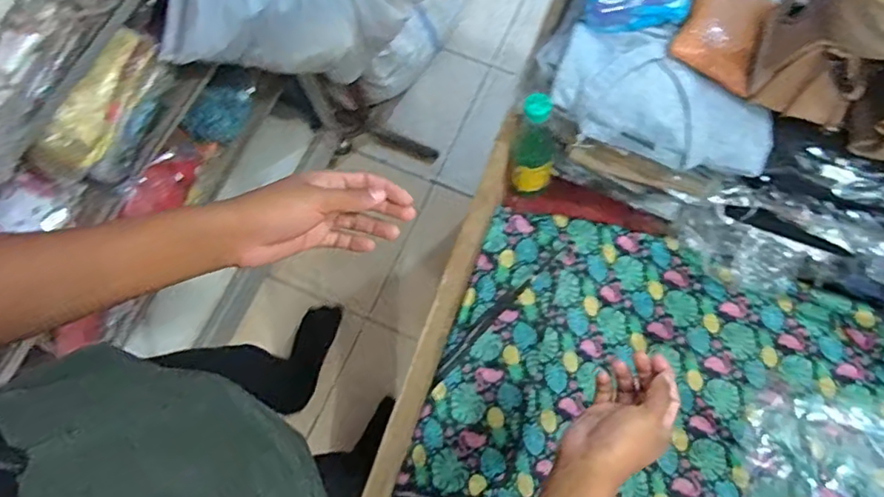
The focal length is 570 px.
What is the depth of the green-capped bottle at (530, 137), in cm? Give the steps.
Opposite edges: (542, 92), (526, 195)
True size ≈ 14.3 cm
Apparent size = √((542 - 526)² + (195 - 92)²) = 104 px
Depth = focal length · true size / apparent size = 570 · 14.3 / 104 = 78.4 cm
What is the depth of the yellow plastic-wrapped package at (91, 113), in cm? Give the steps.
Opposite edges: (146, 34), (52, 176)
True size ≈ 25.0 cm
Apparent size = √((146 - 52)² + (176 - 34)²) = 170 px
Depth = focal length · true size / apparent size = 570 · 25.0 / 170 = 83.8 cm
